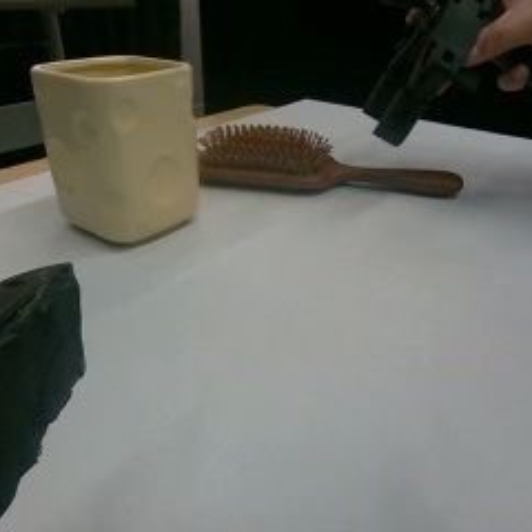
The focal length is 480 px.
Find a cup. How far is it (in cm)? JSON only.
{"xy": [114, 100], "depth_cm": 27.5}
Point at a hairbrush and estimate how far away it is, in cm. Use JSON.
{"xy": [258, 156], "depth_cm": 40.1}
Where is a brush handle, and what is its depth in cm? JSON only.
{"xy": [424, 182], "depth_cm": 41.3}
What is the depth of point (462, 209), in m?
0.397
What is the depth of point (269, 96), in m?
1.464
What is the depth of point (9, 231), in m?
0.345
